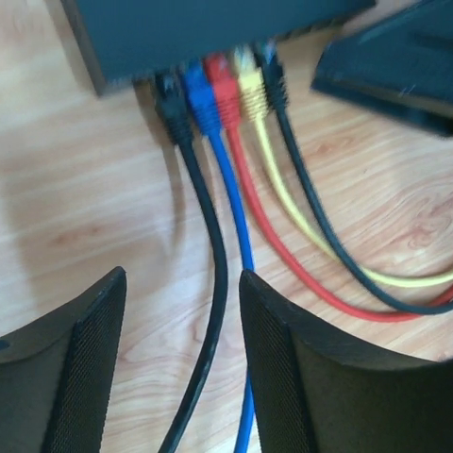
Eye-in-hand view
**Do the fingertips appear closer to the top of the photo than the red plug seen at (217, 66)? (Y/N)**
N

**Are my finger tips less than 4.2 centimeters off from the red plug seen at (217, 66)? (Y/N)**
N

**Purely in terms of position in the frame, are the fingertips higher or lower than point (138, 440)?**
higher

